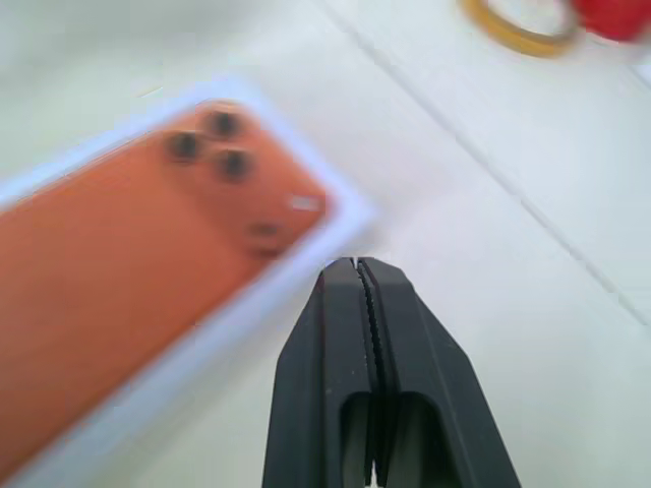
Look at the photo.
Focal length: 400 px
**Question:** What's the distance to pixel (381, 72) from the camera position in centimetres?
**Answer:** 25

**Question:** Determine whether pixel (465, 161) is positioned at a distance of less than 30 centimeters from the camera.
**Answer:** Yep.

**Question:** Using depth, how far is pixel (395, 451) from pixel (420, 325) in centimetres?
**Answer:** 2

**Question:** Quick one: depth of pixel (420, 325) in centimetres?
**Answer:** 7

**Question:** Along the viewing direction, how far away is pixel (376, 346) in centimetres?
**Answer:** 7

